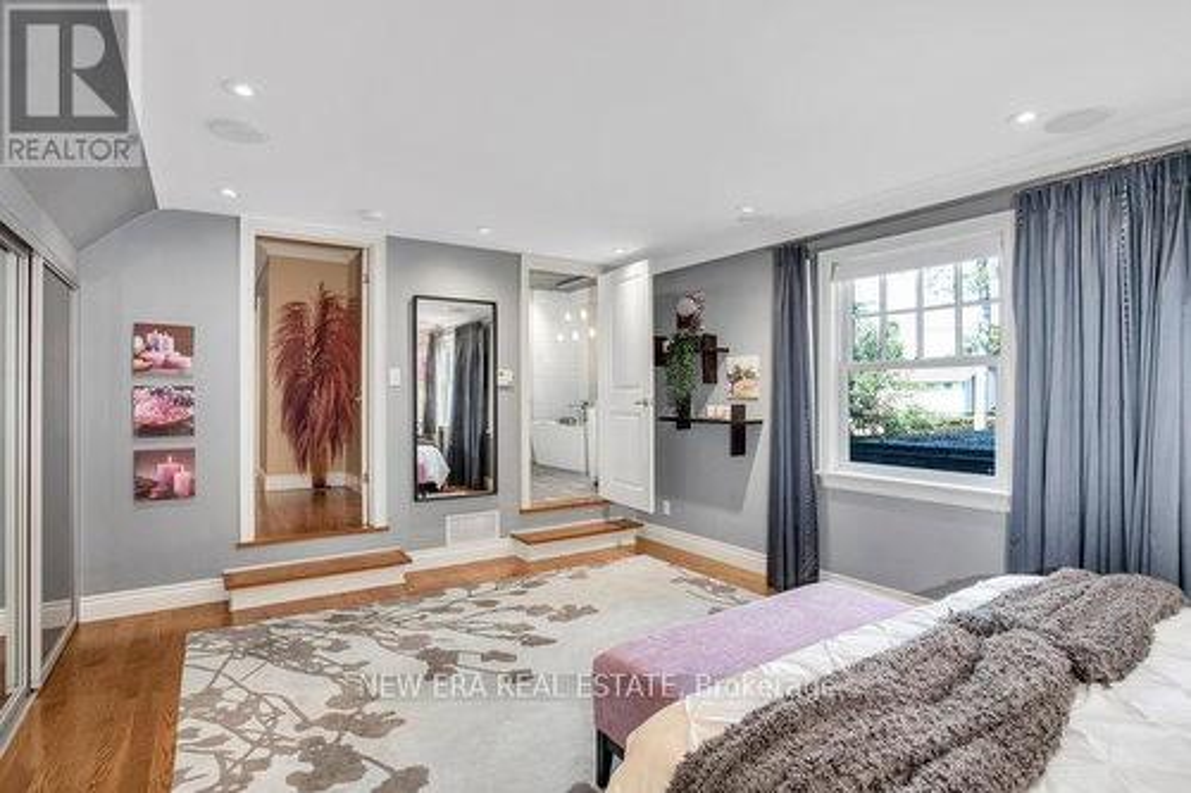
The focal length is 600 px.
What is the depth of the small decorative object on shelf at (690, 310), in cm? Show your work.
Edge pixels: (690, 292), (690, 334)
True span ≈ 34.1 cm
Span in the image = 334 − 292 = 42 px
Distance = focal length × true span / span in the image = 600 × 34.1 / 42 = 487.1 cm
